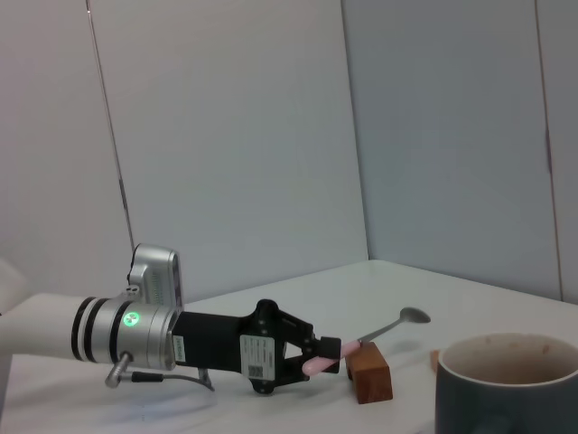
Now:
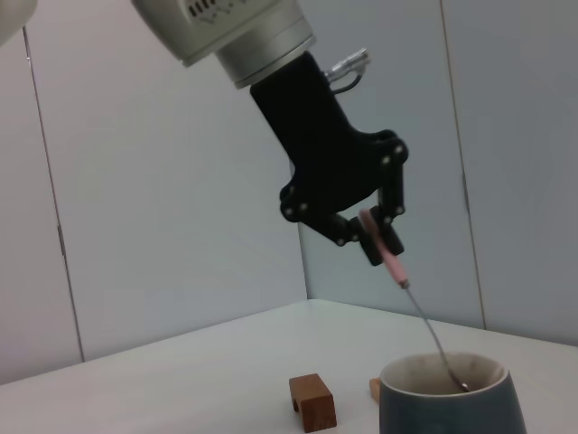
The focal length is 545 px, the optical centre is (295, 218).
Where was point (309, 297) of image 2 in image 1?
[370, 256]
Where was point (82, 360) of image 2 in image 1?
hidden
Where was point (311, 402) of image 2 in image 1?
[366, 373]
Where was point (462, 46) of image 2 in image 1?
out of view
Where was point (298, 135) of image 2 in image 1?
moved
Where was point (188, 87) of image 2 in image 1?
[249, 35]
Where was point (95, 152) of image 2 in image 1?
[156, 104]
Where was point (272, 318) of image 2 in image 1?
[331, 277]
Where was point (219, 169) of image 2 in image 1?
[280, 123]
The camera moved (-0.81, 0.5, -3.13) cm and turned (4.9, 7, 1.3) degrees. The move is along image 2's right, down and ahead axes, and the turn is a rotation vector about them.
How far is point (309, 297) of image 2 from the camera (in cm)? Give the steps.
Same point in image 1: (370, 256)
Lens distortion: small
With the camera's turn undone = (370, 256) rotated by (-4.9, -7, -1.3) degrees = (305, 302)
Disparity in y = 302 − 297 = 5 px, too small to triangulate
Depth ≈ 103.2 cm
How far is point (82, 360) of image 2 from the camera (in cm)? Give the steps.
Same point in image 1: hidden, so can't triangulate
Depth ≈ 81.6 cm
